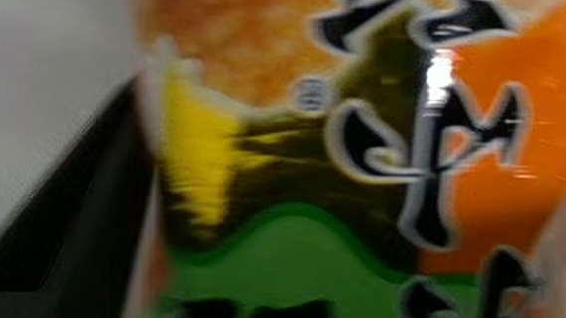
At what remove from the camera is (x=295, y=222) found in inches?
3.27

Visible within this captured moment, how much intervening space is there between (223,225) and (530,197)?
0.04 metres

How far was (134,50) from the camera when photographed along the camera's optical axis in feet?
0.47

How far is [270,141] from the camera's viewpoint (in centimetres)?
8.0

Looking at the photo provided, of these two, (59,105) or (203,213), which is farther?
(59,105)

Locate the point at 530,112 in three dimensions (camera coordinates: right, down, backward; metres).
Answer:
(0.032, -0.006, -0.079)

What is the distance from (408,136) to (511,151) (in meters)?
0.01

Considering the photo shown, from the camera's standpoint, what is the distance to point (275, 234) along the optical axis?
0.08m

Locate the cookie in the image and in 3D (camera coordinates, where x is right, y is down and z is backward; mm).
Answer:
(350, 78), at (8, -10, -76)

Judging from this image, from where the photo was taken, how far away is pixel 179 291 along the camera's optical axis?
0.09 meters

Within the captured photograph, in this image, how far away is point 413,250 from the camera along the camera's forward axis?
0.272 ft

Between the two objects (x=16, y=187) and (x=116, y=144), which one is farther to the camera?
(x=16, y=187)

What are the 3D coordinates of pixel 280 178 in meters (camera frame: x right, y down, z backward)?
(0.000, 0.002, -0.081)

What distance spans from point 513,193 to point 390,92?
0.02m

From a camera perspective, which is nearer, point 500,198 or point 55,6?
point 500,198

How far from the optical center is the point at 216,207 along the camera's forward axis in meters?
0.08

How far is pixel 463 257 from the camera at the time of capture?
0.272 ft
